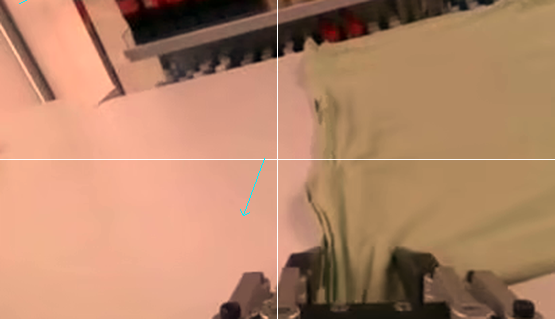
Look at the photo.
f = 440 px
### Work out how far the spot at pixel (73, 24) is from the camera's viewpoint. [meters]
1.97

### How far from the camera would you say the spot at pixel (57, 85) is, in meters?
2.12

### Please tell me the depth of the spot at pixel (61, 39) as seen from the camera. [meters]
2.01

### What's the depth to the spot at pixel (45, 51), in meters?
2.04

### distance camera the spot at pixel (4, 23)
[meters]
1.93

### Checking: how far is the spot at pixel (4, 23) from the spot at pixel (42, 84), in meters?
0.27

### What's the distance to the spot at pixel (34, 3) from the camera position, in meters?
1.94

